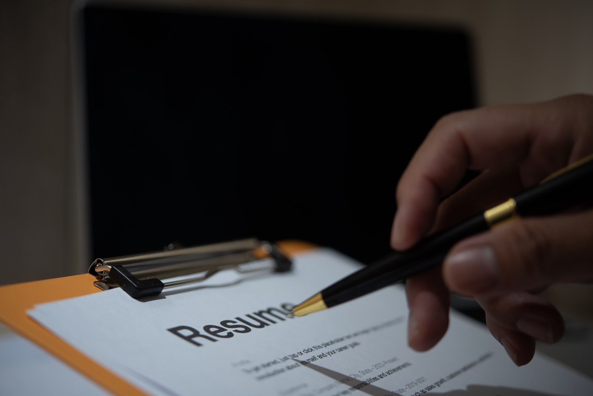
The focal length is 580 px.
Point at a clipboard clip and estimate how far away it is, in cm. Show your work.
Position in the image: (184, 266)
Opposite edges: (90, 273), (289, 259)
Size in pixels = √((289 - 90)² + (273 - 259)²) = 199 px
Physical size ≈ 8.9 cm
Depth = focal length × physical size / size in pixels = 580 × 8.9 / 199 = 25.9 cm
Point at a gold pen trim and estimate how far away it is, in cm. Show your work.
Position in the image: (310, 306)
Opposite edges: (293, 312), (323, 300)
Size in pixels = √((323 - 293)² + (312 - 300)²) = 32 px
Physical size ≈ 1.3 cm
Depth = focal length × physical size / size in pixels = 580 × 1.3 / 32 = 23.6 cm
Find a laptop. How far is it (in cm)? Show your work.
Position in the image: (254, 123)
Opposite edges: (82, 135), (474, 105)
Size in pixels = √((474 - 82)² + (135 - 105)²) = 393 px
Physical size ≈ 29.0 cm
Depth = focal length × physical size / size in pixels = 580 × 29.0 / 393 = 42.8 cm
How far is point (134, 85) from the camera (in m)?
0.391
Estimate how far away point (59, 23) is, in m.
0.419
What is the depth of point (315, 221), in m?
0.454
